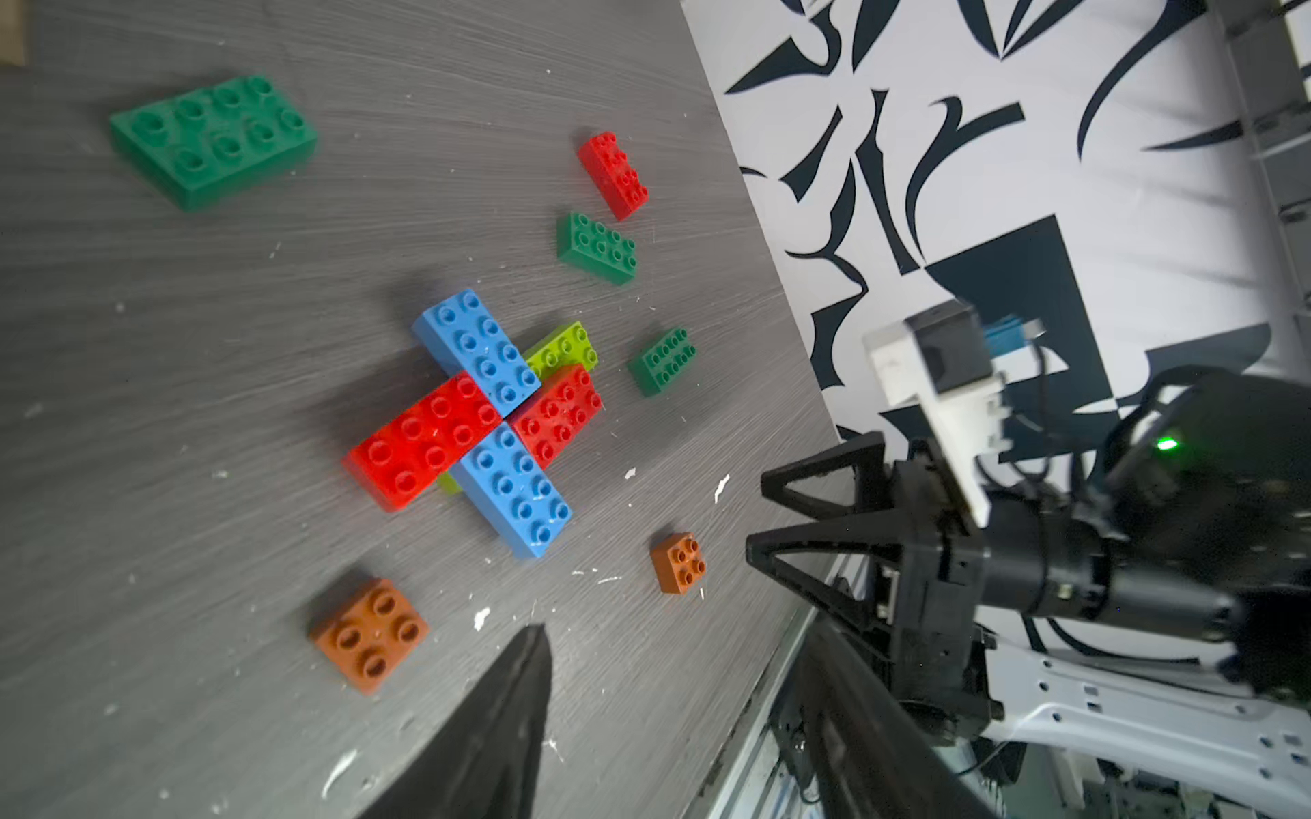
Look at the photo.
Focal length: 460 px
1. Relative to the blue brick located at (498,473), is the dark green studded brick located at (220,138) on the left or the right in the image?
left
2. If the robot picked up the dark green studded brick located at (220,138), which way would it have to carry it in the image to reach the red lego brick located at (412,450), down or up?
down
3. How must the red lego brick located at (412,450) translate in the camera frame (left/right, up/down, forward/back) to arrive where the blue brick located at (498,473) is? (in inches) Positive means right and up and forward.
[1.2, -0.6, 1.1]
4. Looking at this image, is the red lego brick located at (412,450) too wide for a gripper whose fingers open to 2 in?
no
